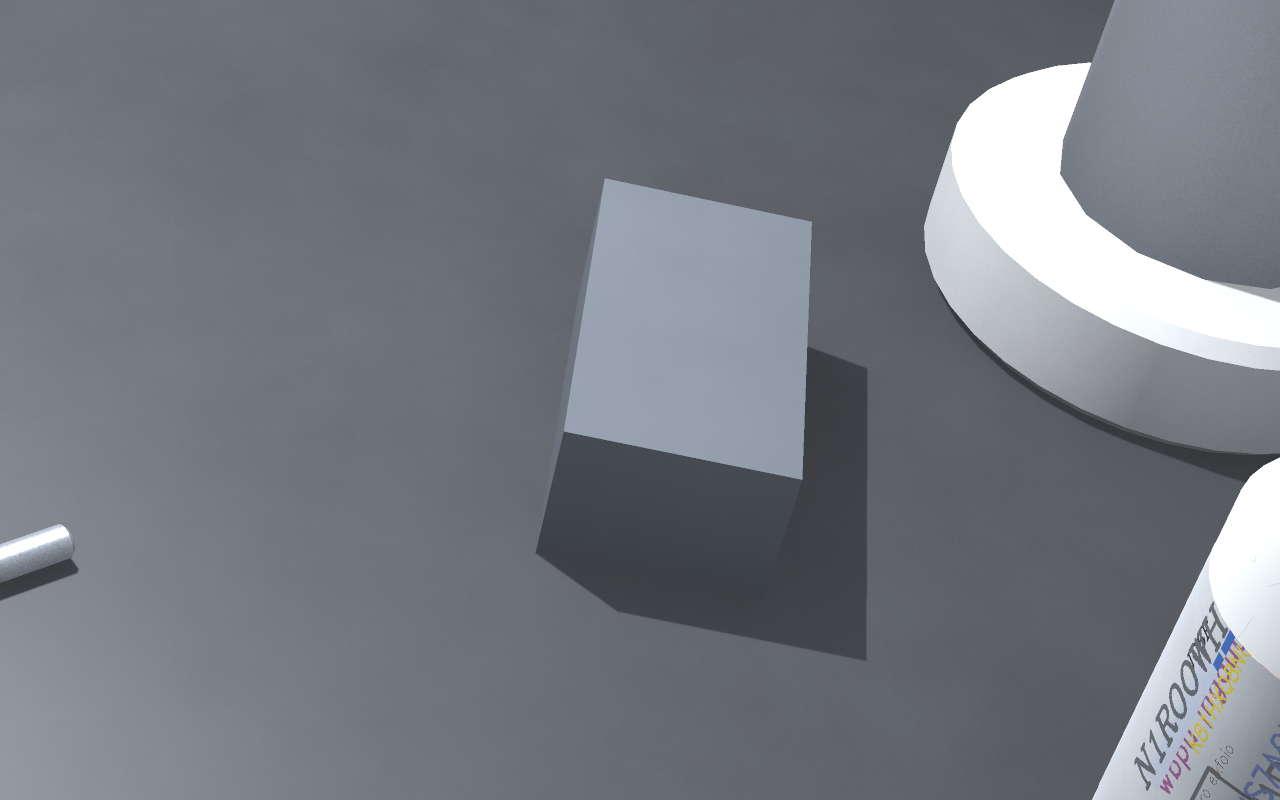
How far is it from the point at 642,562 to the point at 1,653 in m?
0.14

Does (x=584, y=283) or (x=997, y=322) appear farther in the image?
(x=997, y=322)

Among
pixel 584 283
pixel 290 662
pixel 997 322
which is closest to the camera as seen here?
pixel 290 662

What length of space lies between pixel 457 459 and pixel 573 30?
0.653 ft

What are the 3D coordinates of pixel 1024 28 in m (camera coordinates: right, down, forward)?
(0.122, -0.118, 0.752)

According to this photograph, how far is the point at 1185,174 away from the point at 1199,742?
0.19 metres

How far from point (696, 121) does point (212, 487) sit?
0.21m

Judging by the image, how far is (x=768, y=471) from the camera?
50.4 cm

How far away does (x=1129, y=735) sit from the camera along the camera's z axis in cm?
46.1

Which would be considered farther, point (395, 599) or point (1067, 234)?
point (1067, 234)

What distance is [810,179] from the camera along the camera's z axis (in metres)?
0.66

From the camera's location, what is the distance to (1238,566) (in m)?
0.42

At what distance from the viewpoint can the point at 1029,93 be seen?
651 millimetres

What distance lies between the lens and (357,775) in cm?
46.5

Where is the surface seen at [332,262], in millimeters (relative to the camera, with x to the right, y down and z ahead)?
(-77, -34, 589)

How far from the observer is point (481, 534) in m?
0.52

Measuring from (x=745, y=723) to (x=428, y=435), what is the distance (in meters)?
0.10

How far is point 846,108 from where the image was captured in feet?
2.28

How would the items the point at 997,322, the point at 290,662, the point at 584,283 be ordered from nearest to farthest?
the point at 290,662 < the point at 584,283 < the point at 997,322

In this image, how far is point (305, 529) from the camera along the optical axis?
20.26 inches

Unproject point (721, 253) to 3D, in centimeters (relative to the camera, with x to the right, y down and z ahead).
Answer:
(1.9, -3.5, 56.2)

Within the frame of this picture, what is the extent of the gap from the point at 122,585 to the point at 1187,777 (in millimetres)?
218
